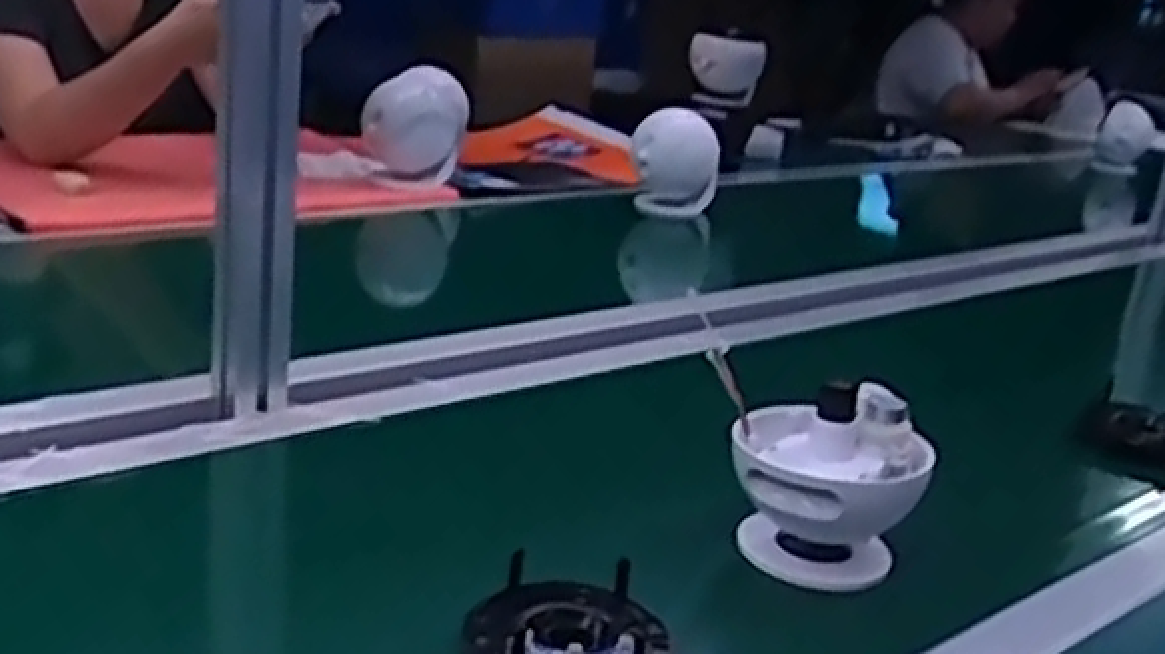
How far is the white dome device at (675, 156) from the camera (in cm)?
159.1
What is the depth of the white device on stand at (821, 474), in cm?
73.5
